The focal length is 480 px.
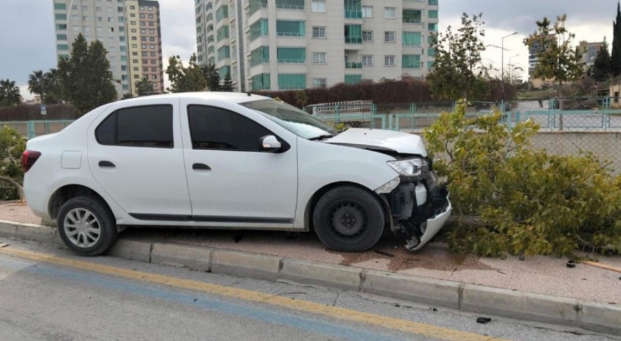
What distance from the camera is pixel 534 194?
500 cm

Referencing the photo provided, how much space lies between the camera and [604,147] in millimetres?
11930

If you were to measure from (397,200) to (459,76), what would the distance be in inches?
1199

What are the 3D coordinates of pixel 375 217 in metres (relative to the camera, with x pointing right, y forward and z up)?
(0.62, 4.61, -0.45)

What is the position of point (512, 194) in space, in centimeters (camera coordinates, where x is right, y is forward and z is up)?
(213, 508, -25)

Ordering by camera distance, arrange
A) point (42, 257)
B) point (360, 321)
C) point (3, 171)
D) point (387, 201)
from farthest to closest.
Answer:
point (3, 171), point (42, 257), point (387, 201), point (360, 321)

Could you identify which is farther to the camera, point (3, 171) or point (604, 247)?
point (3, 171)

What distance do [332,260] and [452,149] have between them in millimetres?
2095

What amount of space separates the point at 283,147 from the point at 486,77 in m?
40.3

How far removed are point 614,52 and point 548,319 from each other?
236 ft

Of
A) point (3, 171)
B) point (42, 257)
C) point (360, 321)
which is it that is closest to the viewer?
point (360, 321)

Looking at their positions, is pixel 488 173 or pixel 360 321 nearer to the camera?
pixel 360 321

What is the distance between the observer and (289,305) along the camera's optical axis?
404 centimetres

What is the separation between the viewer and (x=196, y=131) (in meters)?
5.04

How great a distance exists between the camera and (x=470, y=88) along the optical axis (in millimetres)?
33594

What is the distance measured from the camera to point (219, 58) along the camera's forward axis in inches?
3130

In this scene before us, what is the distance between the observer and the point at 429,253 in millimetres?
4836

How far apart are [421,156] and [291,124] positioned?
138 cm

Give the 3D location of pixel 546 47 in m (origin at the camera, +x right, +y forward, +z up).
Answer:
(10.60, 21.58, 5.54)

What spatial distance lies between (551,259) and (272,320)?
274cm

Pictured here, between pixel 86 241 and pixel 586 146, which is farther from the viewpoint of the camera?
pixel 586 146

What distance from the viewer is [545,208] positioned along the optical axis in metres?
4.83

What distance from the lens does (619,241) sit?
4582mm
